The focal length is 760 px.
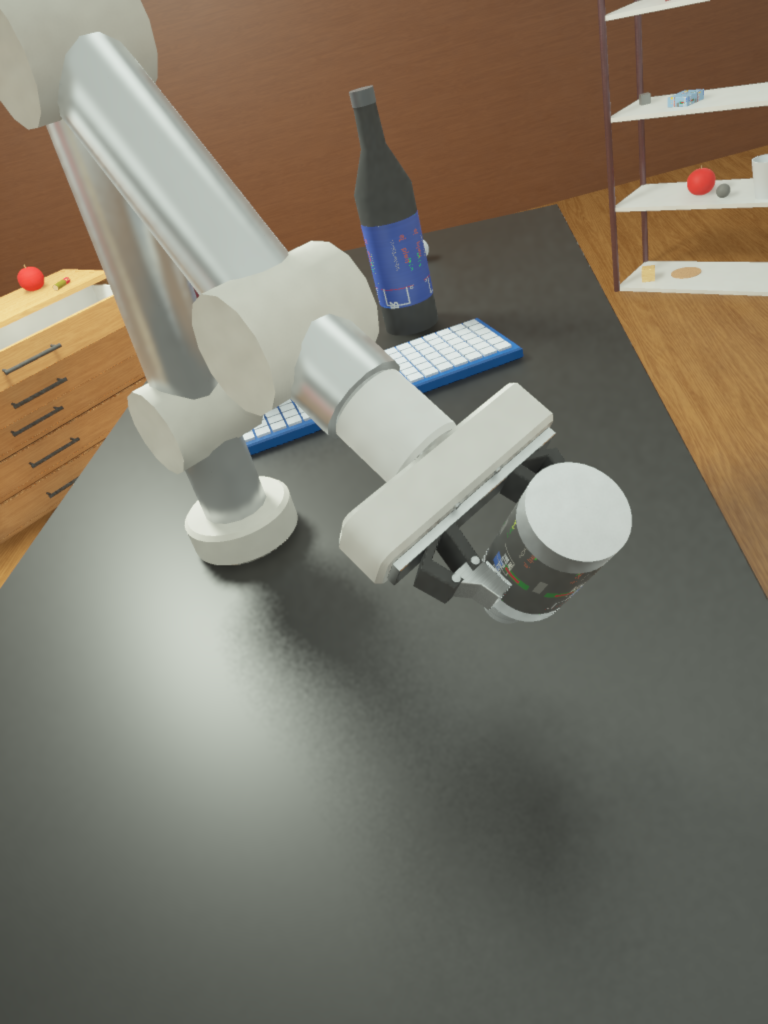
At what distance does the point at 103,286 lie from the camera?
88.68 inches

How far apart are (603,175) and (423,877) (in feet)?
12.677

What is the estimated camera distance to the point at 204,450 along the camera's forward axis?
0.633m

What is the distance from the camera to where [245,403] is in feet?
1.537

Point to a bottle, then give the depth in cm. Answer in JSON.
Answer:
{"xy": [391, 226], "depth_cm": 96.2}

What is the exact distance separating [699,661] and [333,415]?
282mm

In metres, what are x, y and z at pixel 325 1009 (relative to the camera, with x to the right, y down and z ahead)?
(-0.029, 0.243, 0.369)

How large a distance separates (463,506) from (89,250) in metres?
3.701

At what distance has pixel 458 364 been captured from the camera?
2.929ft

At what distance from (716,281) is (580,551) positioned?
2.480m

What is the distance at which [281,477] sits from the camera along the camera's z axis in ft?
2.638

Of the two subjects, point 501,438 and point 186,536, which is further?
point 186,536

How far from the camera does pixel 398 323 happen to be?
103.9cm

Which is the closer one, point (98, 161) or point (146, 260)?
point (98, 161)

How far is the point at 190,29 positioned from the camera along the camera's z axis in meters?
3.156

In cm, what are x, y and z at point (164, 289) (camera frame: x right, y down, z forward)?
(-16.3, -16.5, 56.0)

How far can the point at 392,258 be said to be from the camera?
0.985 metres

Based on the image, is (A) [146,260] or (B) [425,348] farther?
(B) [425,348]
